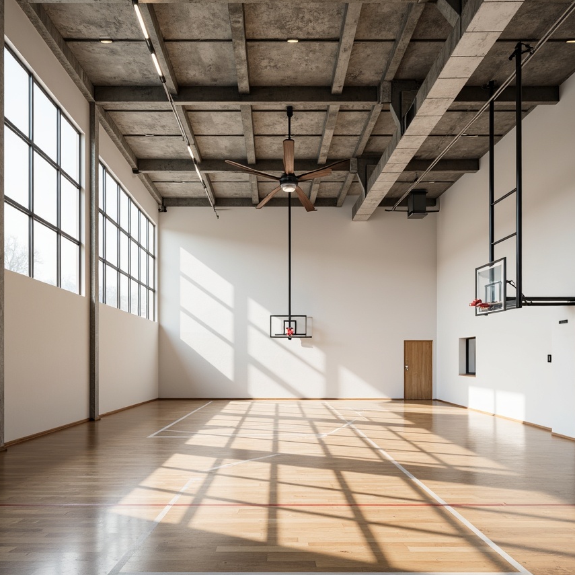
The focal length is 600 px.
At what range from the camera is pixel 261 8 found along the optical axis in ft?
29.2

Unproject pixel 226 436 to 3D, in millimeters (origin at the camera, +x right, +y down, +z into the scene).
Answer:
(-1002, 2431, 9801)

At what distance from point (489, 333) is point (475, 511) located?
9.90m

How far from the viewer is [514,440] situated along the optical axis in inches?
376

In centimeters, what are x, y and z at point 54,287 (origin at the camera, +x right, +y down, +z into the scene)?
(-388, 0, 993)

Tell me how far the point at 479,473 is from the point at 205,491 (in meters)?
3.10

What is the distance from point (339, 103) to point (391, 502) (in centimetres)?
821

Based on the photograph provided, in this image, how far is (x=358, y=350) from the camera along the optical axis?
18.9 metres

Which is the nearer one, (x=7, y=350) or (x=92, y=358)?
(x=7, y=350)

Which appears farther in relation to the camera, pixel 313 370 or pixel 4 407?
pixel 313 370

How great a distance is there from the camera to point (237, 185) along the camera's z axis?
58.5 ft

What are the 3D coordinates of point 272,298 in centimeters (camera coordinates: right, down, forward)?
(-47, 36, 1893)

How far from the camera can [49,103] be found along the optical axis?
10.1m

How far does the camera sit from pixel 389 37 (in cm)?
974

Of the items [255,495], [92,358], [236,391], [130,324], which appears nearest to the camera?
[255,495]

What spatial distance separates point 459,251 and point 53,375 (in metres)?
11.3

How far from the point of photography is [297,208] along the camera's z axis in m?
19.2

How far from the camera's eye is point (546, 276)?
11182 mm

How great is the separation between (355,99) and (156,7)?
166 inches

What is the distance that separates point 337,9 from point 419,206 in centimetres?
936

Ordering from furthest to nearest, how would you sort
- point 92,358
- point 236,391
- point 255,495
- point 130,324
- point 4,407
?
point 236,391
point 130,324
point 92,358
point 4,407
point 255,495

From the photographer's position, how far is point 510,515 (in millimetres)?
4966

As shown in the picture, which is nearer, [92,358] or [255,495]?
[255,495]
